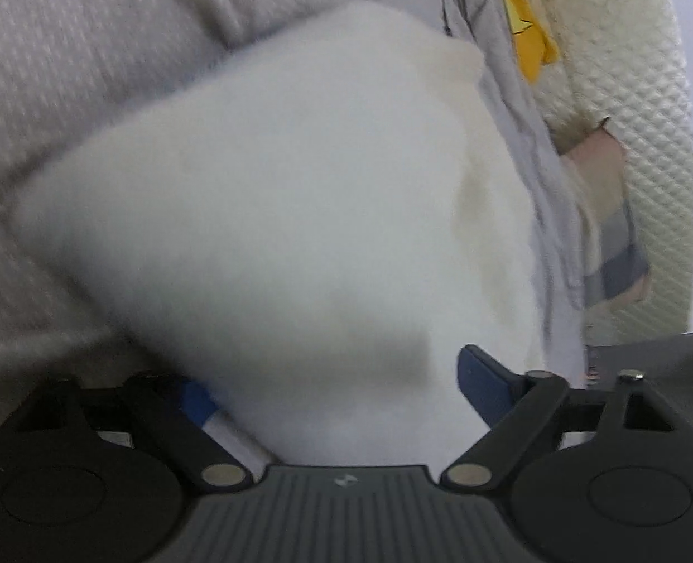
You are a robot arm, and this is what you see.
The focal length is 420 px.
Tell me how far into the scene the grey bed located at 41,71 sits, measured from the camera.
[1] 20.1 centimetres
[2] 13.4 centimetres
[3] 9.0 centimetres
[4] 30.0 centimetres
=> [3] 9.0 centimetres
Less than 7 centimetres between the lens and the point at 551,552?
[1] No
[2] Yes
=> [2] Yes
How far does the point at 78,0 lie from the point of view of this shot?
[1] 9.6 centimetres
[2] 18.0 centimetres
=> [1] 9.6 centimetres
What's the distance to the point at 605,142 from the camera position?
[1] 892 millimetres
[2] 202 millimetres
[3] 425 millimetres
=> [1] 892 millimetres
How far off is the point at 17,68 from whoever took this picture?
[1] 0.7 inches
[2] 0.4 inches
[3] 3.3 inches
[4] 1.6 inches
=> [3] 3.3 inches
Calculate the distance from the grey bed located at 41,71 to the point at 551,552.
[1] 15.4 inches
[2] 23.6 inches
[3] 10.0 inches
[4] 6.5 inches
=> [4] 6.5 inches
